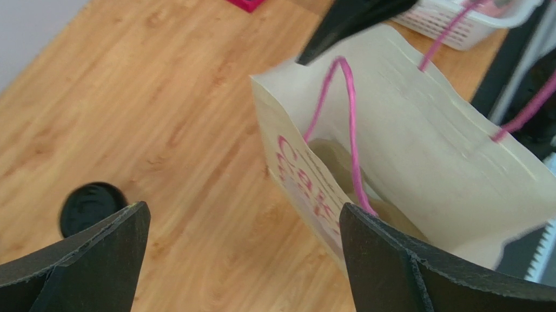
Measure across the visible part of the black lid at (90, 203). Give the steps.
Real size ≈ 8.0 cm
Edges: (59, 220), (118, 189)
Size in pixels = √((118 - 59)² + (220 - 189)²) = 67 px
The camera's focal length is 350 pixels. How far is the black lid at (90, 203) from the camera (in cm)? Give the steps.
Distance from the camera = focal length × real size / size in pixels = 350 × 8.0 / 67 = 41.8 cm
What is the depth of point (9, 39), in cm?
60.6
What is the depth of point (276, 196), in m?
0.520
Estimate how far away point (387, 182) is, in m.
0.392
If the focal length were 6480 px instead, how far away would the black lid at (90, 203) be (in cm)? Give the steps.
Distance from the camera = focal length × real size / size in pixels = 6480 × 8.0 / 67 = 773.7 cm
